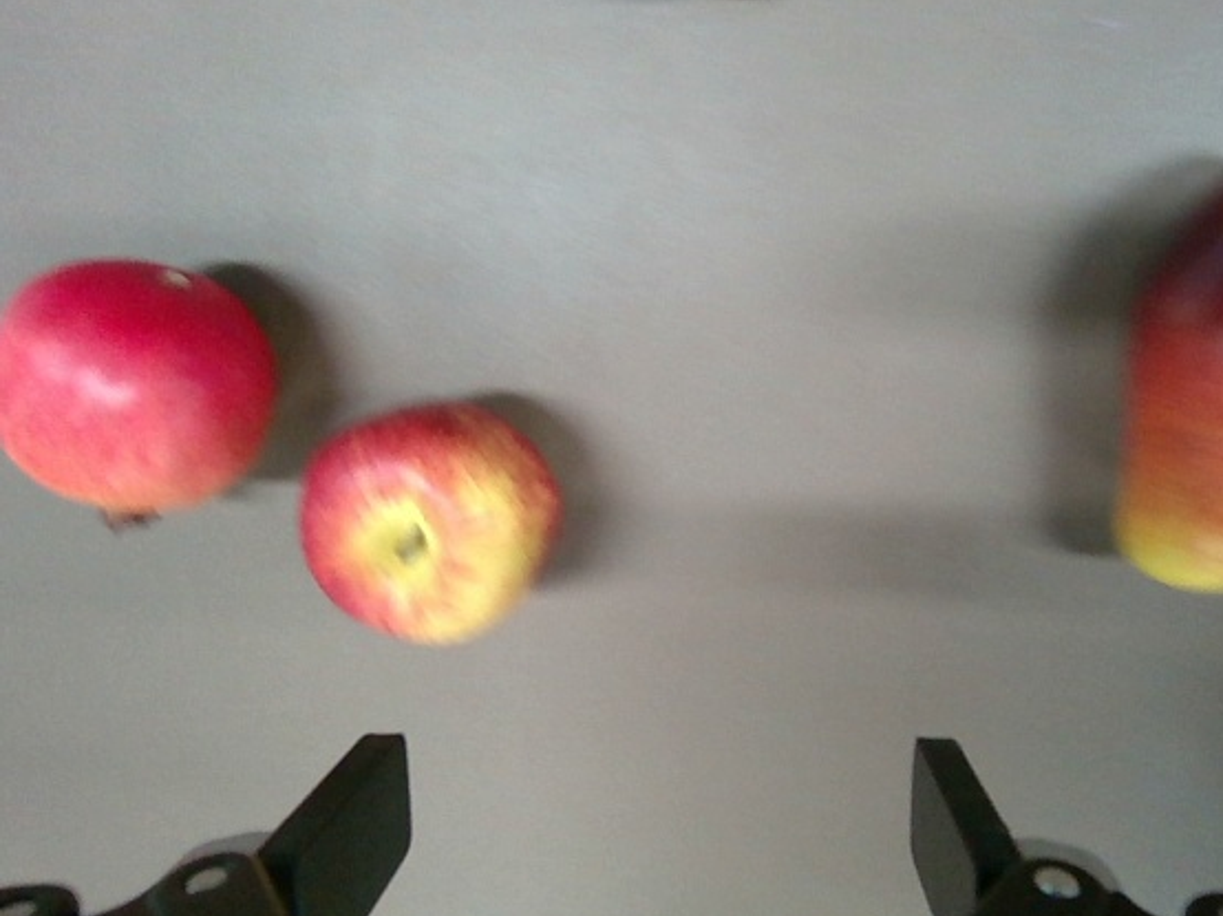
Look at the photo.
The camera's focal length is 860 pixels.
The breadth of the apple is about 2.9in.
